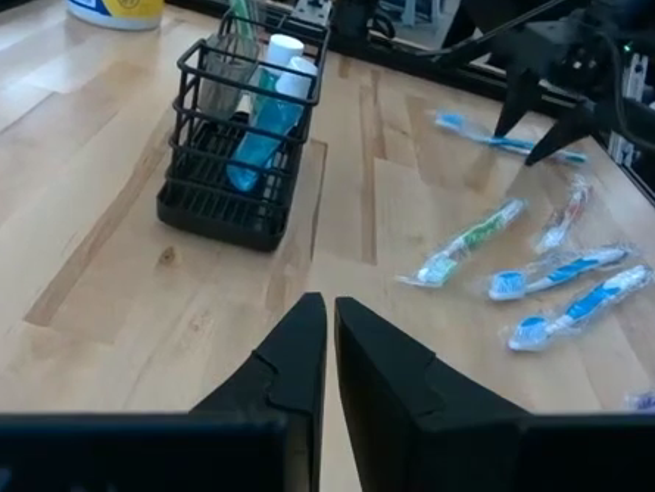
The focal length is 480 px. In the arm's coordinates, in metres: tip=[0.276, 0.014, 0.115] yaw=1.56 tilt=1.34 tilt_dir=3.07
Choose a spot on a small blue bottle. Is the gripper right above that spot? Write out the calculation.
Small blue bottle: at (277, 117)
Spot straight below the gripper: below the image
Gap right in the image ≈ -0.009 m
Gap up in the image ≈ 0.191 m
Image right, in the arm's axes = (cos(yaw), sin(yaw)) = (cos(1.56), sin(1.56)) = (0.011, 1.000)
Image up, in the arm's axes = (-sin(yaw), cos(yaw)) = (-1.000, 0.011)
Move = gap right · image right + gap up · image up = -0.009 · (0.011, 1.000) + 0.191 · (-1.000, 0.011) = (-0.191, -0.007) m
Goal = tip + move = (0.276, 0.014) + (-0.191, -0.007) = (0.085, 0.007) m
Length of the move = √((-0.191)² + (-0.007)²) = 0.191 m
Lined up (within 0.02 m)? 0.191 ≥ 0.02, so no
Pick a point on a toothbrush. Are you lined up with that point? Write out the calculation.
Toothbrush: at (536, 330)
Spot straight below the gripper: below the image
Gap right in the image ≈ 0.163 m
Gap up in the image ≈ 0.117 m
Image right, in the arm's axes = (cos(yaw), sin(yaw)) = (cos(1.56), sin(1.56)) = (0.011, 1.000)
Image up, in the arm's axes = (-sin(yaw), cos(yaw)) = (-1.000, 0.011)
Move = gap right · image right + gap up · image up = 0.163 · (0.011, 1.000) + 0.117 · (-1.000, 0.011) = (-0.115, 0.164) m
Goal = tip + move = (0.276, 0.014) + (-0.115, 0.164) = (0.161, 0.178) m
Length of the move = √((-0.115)² + 0.164²) = 0.200 m
Lined up (within 0.02 m)? 0.200 ≥ 0.02, so no
